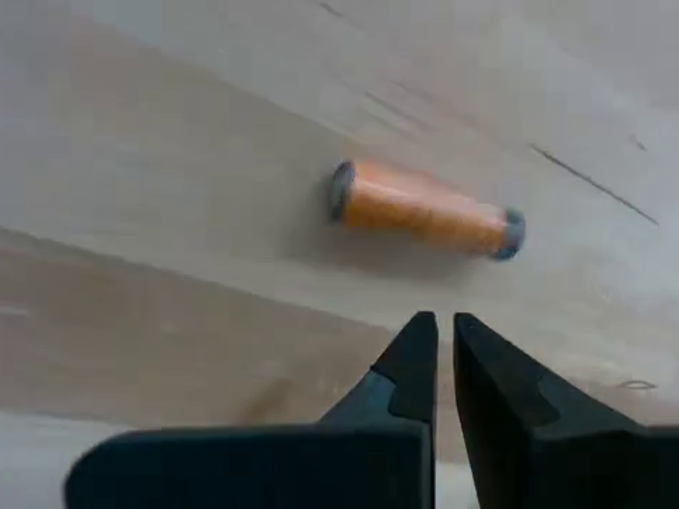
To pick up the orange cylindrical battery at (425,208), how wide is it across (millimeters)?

16mm.

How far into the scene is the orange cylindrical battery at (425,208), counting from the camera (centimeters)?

12.0cm.

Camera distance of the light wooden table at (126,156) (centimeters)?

9.6cm.

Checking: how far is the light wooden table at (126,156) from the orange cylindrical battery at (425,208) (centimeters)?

6.8cm.

